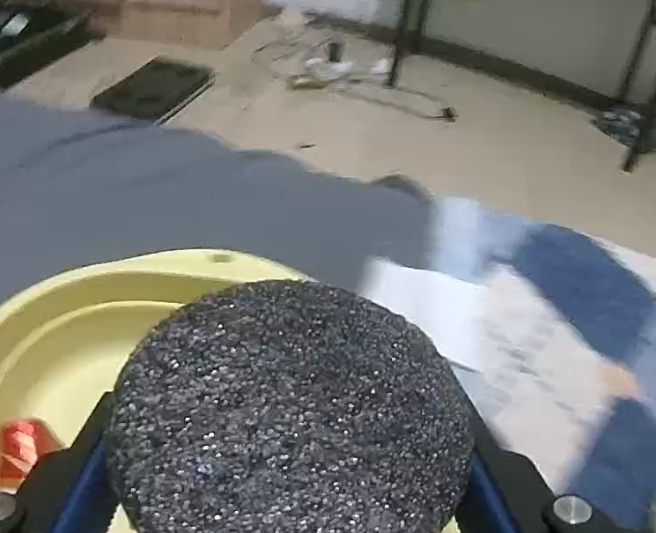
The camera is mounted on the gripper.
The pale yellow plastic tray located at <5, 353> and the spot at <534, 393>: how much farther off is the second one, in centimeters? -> roughly 5.8 cm
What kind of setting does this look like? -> An indoor room with a pale floor
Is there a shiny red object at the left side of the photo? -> Yes, a shiny red object is at the lower left.
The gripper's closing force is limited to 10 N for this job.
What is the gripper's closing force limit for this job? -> 10 N
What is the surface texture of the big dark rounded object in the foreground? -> Rough and grainy, with glittering specks
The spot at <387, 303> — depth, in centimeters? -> roughly 33.6 cm
